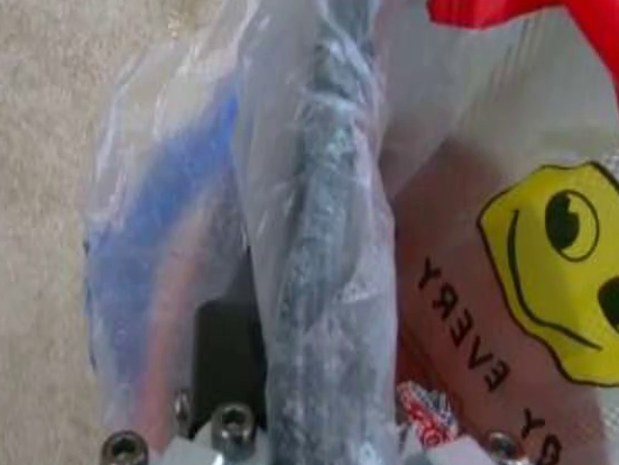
Guess how far the spot at (196,2) is from the lens.
A: 132.1 cm
B: 65.4 cm
-> B: 65.4 cm
Depth difference? the spot at (2,303) vs. the spot at (594,101).
A: 23.2 cm
B: 46.5 cm
-> A: 23.2 cm
What depth does the camera see the spot at (514,226) at?
A: 22.5 cm
B: 5.8 cm
C: 11.4 cm
-> A: 22.5 cm
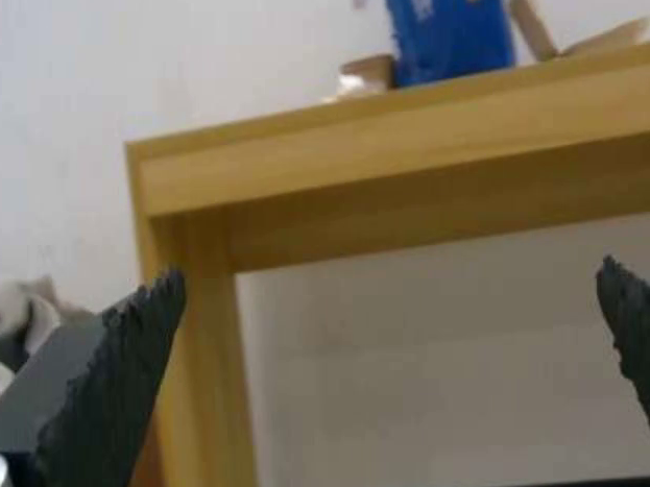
Guess how far the spot at (186,192) is from the lens.
A: 47.9 cm
B: 185.7 cm
C: 94.3 cm
-> C: 94.3 cm
Depth difference? the spot at (6,176) vs. the spot at (413,357).
A: 16.7 cm
B: 11.3 cm
C: 24.5 cm
-> C: 24.5 cm
What depth does the camera see the spot at (110,42) at?
A: 271.2 cm
B: 77.5 cm
C: 145.0 cm
-> C: 145.0 cm
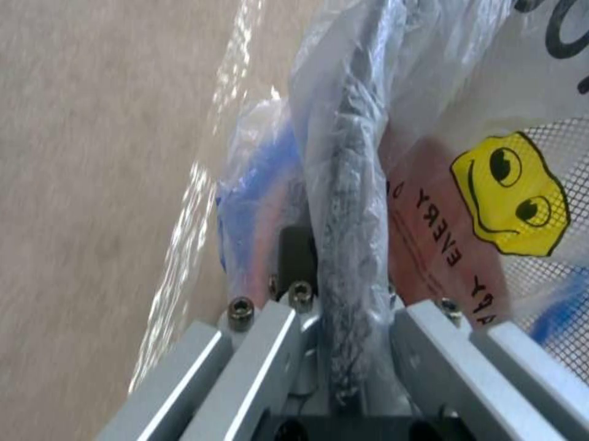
Guess how far the spot at (253,345) is from the lens.
A: 7.9 cm
B: 12.2 cm
-> A: 7.9 cm
Depth difference? the spot at (199,29) vs. the spot at (57,43).
A: 3.5 cm
B: 1.8 cm
C: 6.7 cm
-> C: 6.7 cm
What depth does the camera see the spot at (502,121) at?
A: 17.1 cm
B: 25.1 cm
C: 11.6 cm
-> A: 17.1 cm
